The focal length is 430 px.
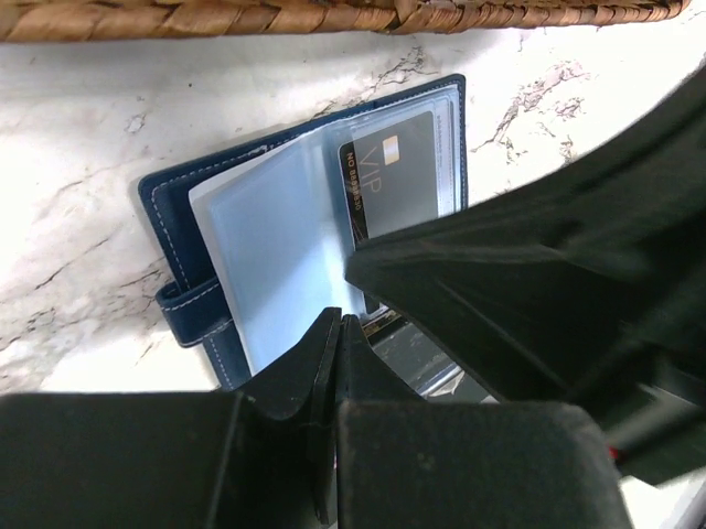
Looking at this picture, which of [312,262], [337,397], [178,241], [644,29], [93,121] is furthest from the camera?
[644,29]

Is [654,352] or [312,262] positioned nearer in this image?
[654,352]

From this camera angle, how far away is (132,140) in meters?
0.135

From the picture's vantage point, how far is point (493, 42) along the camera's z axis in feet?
0.709

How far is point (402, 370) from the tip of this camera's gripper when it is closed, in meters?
0.140

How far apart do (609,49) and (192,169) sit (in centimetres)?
28.5

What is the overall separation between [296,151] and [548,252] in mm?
102

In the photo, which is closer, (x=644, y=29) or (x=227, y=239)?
(x=227, y=239)

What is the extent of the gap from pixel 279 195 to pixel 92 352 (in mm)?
87

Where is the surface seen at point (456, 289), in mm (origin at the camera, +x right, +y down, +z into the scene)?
(30, 6, 128)

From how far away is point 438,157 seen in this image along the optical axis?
0.206 m

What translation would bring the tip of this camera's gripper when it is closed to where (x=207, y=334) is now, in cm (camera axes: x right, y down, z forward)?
(-4.9, 0.5, 1.2)

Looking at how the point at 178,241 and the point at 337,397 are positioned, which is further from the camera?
the point at 178,241

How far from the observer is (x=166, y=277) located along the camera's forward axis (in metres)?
0.158

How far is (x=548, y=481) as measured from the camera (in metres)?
0.029

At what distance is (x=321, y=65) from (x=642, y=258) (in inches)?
5.14

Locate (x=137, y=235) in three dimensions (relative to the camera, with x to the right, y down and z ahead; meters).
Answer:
(-0.075, -0.012, 0.146)

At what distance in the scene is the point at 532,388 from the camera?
4.92 inches

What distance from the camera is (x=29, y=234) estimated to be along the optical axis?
5.02 inches

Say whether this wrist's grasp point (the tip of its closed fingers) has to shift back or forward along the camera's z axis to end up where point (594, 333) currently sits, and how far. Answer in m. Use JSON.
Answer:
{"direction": "back", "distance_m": 0.045}

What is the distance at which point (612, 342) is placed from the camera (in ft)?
0.311

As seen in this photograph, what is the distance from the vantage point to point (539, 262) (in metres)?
0.104

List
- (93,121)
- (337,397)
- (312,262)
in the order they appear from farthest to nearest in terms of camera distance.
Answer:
(312,262), (93,121), (337,397)

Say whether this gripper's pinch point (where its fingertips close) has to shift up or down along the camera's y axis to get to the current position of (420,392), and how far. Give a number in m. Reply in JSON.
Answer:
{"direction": "down", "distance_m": 0.065}

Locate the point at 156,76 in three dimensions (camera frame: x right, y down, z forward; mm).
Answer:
(-62, -60, 132)

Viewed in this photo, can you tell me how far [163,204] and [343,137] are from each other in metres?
0.071

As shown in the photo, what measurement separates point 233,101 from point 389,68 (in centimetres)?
7.2
